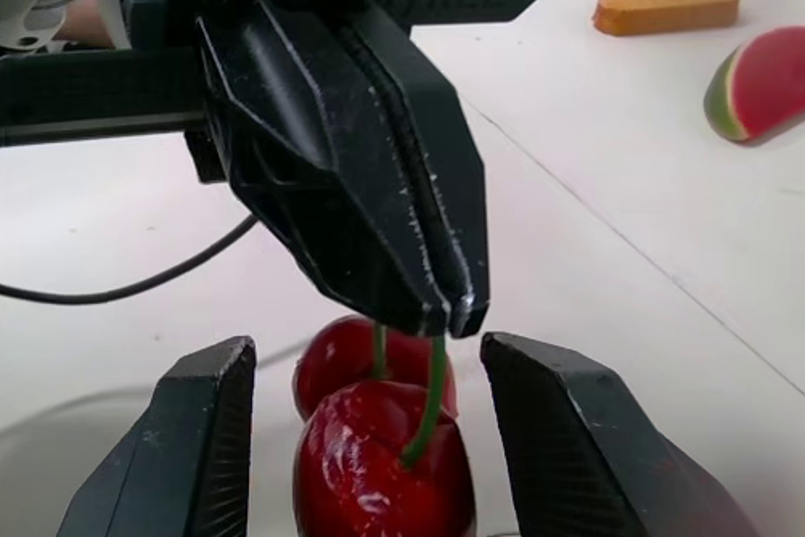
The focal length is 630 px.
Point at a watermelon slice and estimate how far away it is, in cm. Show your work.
Location: (773, 77)
Edges: (749, 42), (792, 124)
Size in the image = sqrt((792 - 749)^2 + (124 - 42)^2) = 93 px
Actual size ≈ 6.6 cm
Depth = focal length * actual size / size in the image = 630 * 6.6 / 93 = 44.7 cm
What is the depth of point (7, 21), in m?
0.19
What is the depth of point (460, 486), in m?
0.09
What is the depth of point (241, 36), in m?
0.09
